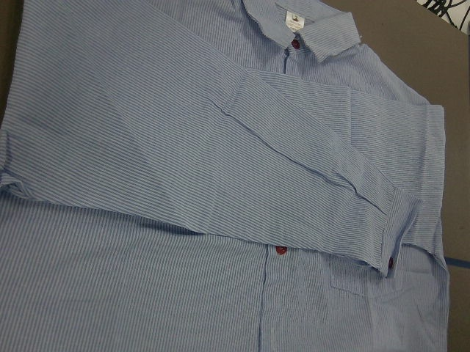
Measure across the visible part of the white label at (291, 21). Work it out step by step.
Real size ≈ 2.5 cm
Opposite edges: (285, 19), (303, 26)
Size in the image = √((303 - 285)² + (26 - 19)²) = 19 px
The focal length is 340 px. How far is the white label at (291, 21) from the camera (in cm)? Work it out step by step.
Depth = focal length × real size / size in the image = 340 × 2.5 / 19 = 44.7 cm
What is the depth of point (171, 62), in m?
0.333
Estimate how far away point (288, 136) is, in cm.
38.4
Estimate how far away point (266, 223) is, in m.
0.349
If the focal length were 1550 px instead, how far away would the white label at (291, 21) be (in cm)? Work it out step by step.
Depth = focal length × real size / size in the image = 1550 × 2.5 / 19 = 203.9 cm
